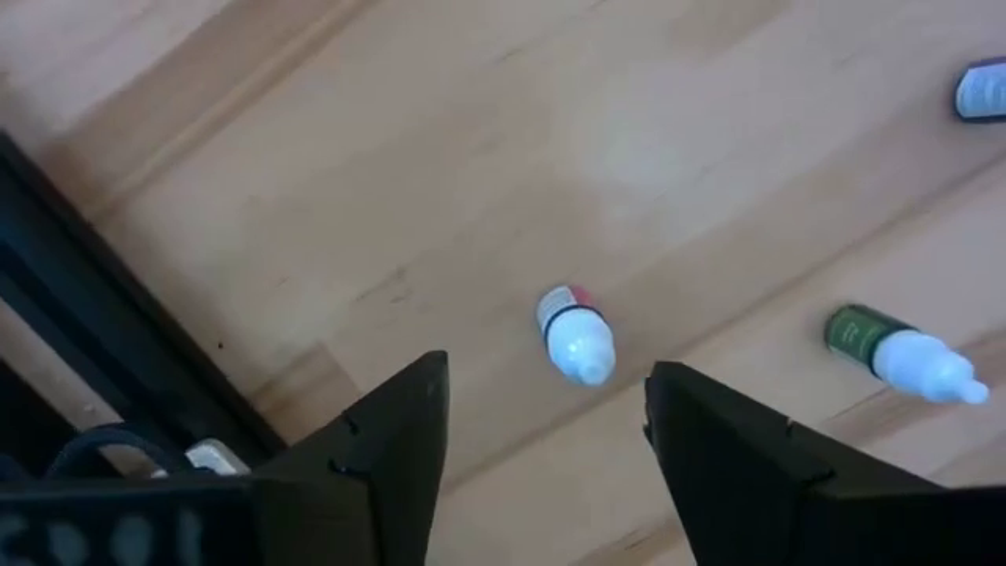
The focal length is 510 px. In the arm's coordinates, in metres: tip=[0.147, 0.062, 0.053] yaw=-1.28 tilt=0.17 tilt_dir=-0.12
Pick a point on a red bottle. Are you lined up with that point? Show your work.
Red bottle: pixel (572, 332)
Spot straight below the gripper: (534, 330)
Offset right in the picture ≈ 0.008 m
Offset up in the picture ≈ 0.003 m
Picture right, in the arm's axes = (cos(yaw), sin(yaw)) = (cos(-1.28), sin(-1.28)) = (0.287, -0.958)
Picture up, in the arm's axes = (-sin(yaw), cos(yaw)) = (0.958, 0.287)
Move = offset right · picture right + offset up · picture up = 0.008 · (0.287, -0.958) + 0.003 · (0.958, 0.287) = (0.005, -0.007) m
Target = tip + move = (0.147, 0.062) + (0.005, -0.007) = (0.152, 0.055) m
Distance to move = √(0.005² + (-0.007)²) = 0.009 m
Lined up (within 0.02 m)? 0.009 < 0.02, so yes
